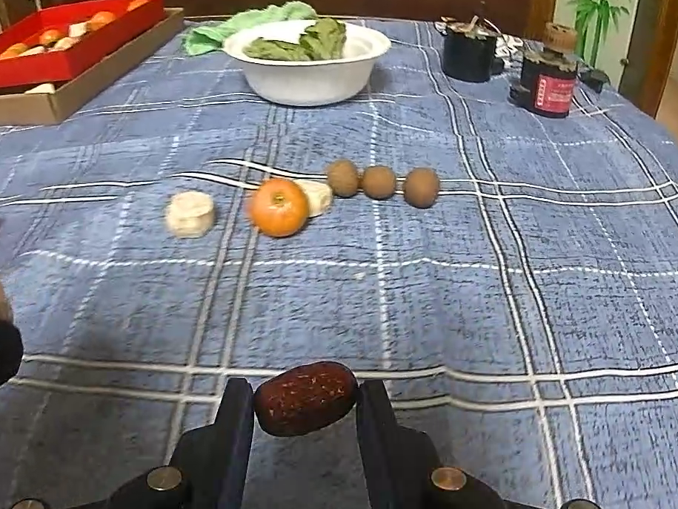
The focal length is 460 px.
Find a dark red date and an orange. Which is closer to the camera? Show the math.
Dark red date: pixel (301, 399), depth ≈ 11.6 cm
Orange: pixel (277, 205), depth ≈ 24.4 cm
Compare the depths: 11.6 < 24.4
Answer: dark red date
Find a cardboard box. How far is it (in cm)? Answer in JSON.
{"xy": [5, 108], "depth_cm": 40.5}
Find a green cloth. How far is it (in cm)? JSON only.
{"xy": [207, 38], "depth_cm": 51.0}
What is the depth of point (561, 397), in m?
0.176
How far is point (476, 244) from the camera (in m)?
0.252
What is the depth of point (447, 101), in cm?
38.1
